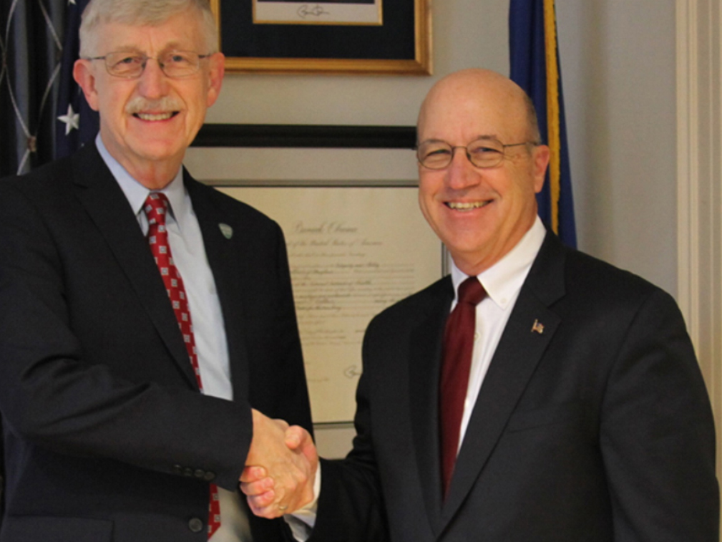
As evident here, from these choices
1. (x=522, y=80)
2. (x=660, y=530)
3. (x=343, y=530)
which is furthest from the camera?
(x=522, y=80)

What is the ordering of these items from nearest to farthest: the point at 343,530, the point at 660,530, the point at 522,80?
1. the point at 660,530
2. the point at 343,530
3. the point at 522,80

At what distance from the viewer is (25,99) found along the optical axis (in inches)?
94.4

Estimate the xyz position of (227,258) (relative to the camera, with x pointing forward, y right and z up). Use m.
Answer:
(1.95, -0.28, 0.03)

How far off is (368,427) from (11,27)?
4.52ft

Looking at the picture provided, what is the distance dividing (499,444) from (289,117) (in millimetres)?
1388

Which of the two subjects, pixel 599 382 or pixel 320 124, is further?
pixel 320 124

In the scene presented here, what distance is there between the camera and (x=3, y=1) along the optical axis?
245cm

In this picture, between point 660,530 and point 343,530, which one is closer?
point 660,530

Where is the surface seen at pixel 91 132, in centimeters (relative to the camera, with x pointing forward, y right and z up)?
(226, -64, 33)

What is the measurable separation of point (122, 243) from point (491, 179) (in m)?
0.71

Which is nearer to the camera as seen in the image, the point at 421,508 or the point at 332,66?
the point at 421,508

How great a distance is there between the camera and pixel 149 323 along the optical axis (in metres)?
1.75

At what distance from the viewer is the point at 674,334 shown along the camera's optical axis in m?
1.61

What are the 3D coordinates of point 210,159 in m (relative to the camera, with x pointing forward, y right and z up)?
(2.64, -0.42, 0.31)

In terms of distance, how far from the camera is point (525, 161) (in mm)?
1833

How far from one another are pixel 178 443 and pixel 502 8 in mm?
1830

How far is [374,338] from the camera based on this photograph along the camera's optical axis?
6.47 feet

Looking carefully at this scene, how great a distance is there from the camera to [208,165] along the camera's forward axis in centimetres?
264

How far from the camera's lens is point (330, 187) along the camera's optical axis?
2.71 m

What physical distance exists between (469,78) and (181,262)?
0.68 metres

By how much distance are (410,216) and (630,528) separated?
136 cm

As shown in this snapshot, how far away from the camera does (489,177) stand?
1796mm
